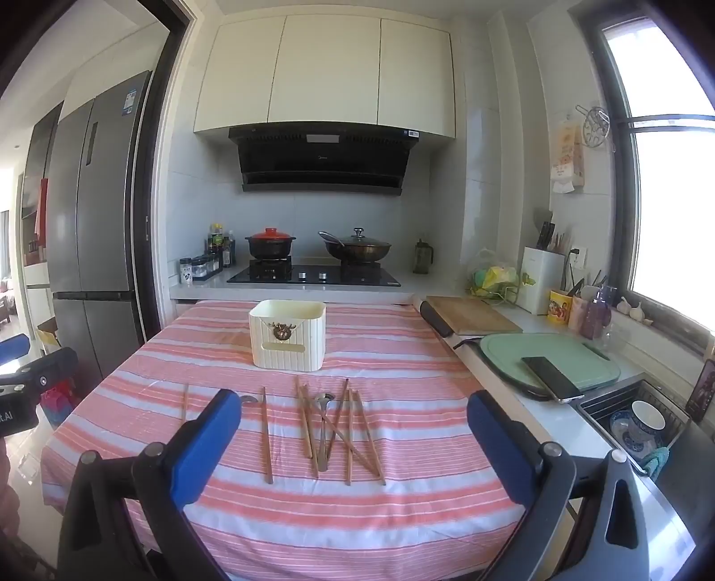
Operator: Can you tell how far the point at <181, 399> is from the camera? [millimetres] Number only.
Robot: 432
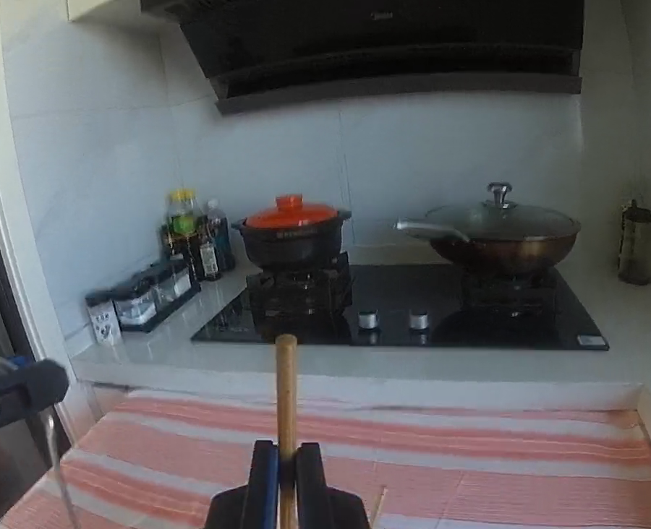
Operator: Can you tell how far the point at <214, 465> is from the camera? [millimetres] Number only.
Robot: 525
